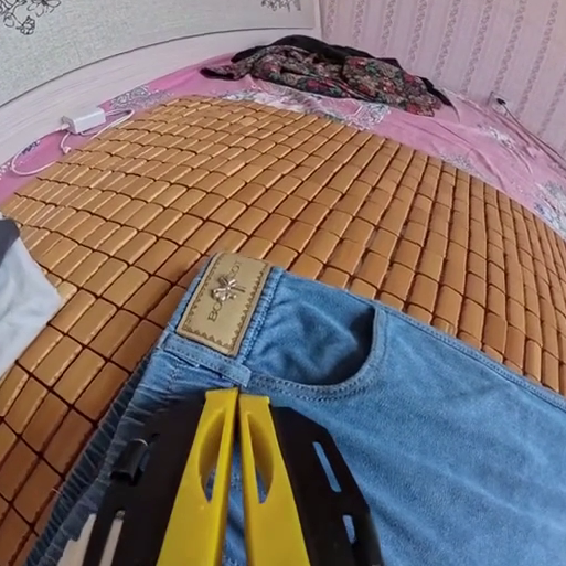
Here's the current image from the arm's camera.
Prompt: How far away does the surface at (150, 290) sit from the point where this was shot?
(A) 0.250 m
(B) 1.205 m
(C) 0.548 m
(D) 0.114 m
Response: (A)

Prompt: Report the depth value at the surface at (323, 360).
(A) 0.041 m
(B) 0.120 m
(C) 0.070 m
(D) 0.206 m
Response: (D)

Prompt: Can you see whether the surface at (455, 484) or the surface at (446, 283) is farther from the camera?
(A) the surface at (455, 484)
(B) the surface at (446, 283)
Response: (B)

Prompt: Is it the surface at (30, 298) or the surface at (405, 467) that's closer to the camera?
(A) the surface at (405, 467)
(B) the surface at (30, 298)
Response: (A)

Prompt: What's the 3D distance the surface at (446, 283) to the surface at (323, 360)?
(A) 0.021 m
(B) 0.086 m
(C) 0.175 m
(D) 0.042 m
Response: (C)

